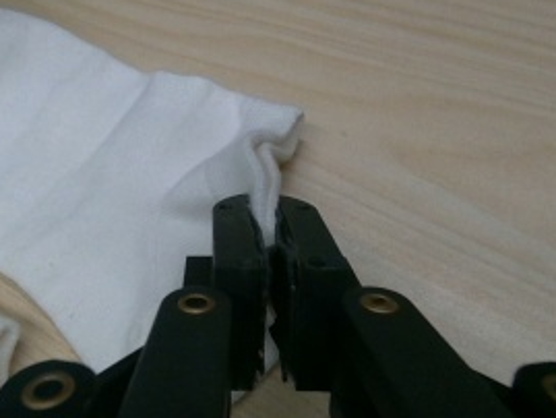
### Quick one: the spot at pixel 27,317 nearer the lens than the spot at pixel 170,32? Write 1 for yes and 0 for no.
1

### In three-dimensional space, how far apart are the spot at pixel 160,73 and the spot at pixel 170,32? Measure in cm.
2.3 cm

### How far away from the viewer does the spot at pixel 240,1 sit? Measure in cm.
17.1 cm

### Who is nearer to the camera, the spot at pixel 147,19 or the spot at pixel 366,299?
the spot at pixel 366,299

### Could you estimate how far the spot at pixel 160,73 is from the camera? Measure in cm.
15.2 cm

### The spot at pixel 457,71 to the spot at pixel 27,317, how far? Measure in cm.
14.6 cm

